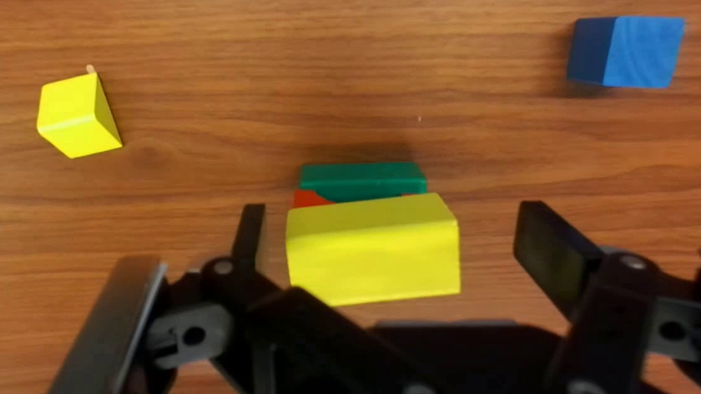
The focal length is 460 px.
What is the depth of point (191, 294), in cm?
11.2
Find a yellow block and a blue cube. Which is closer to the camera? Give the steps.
Yellow block: at (373, 248), depth ≈ 17.1 cm
Blue cube: at (625, 50), depth ≈ 19.7 cm
Compare the depths: 17.1 < 19.7
Answer: yellow block
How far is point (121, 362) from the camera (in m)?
0.082
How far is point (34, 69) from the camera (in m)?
0.233
